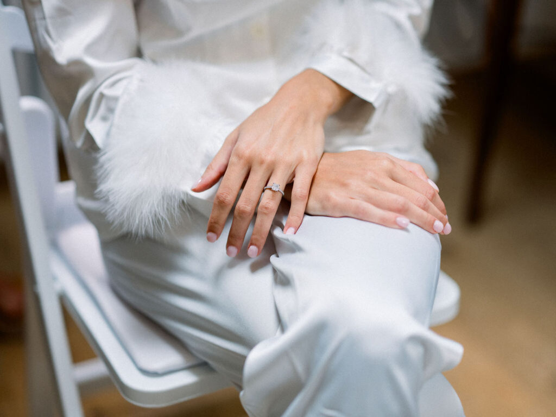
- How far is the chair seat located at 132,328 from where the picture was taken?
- Roughly 0.94 meters from the viewpoint.
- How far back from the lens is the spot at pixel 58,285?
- I'd say 1.04 meters.
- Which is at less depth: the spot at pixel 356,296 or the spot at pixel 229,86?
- That would be the spot at pixel 356,296.
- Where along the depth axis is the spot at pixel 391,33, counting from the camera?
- Roughly 0.99 meters.
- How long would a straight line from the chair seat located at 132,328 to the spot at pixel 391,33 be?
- It comes to 0.43 meters.
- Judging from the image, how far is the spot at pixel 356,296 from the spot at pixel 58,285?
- I'd say 0.44 meters.
